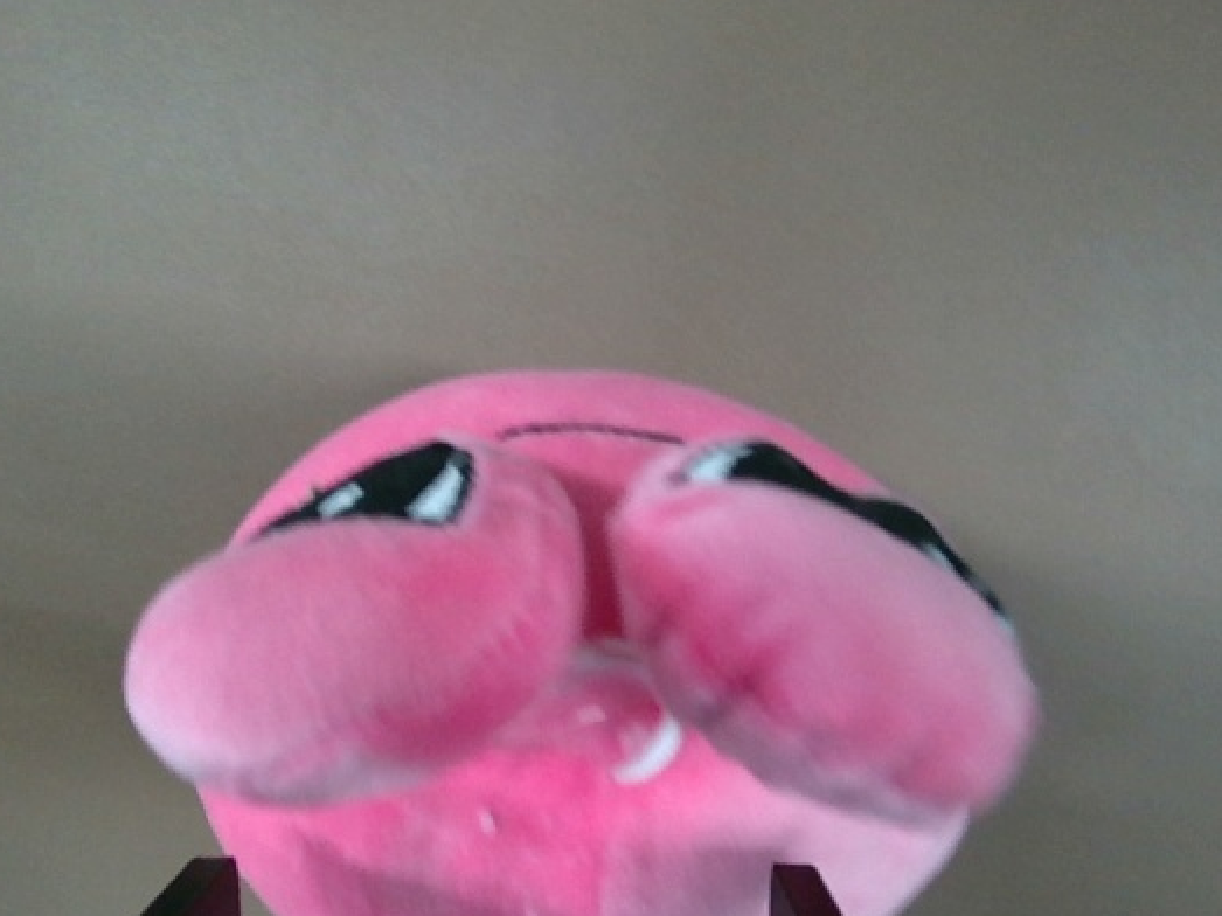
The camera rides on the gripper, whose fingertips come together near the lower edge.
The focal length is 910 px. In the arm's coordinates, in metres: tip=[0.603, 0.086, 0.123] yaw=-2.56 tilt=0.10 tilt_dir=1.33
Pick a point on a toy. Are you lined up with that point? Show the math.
Toy: at (568, 739)
Going straight down, the gripper lands at: (514, 886)
Gap right in the image ≈ 0.011 m
Gap up in the image ≈ 0.032 m
Image right, in the arm's axes = (cos(yaw), sin(yaw)) = (cos(-2.56), sin(-2.56)) = (-0.836, -0.549)
Image up, in the arm's axes = (-sin(yaw), cos(yaw)) = (0.549, -0.836)
Move = gap right * image right + gap up * image up = 0.011 * (-0.836, -0.549) + 0.032 * (0.549, -0.836) = (0.008, -0.033) m
Target = tip + move = (0.603, 0.086) + (0.008, -0.033) = (0.611, 0.053) m
Distance to move = sqrt(0.008^2 + (-0.033)^2) = 0.034 m
Lined up (within 0.02 m)? 0.034 >= 0.02, so no
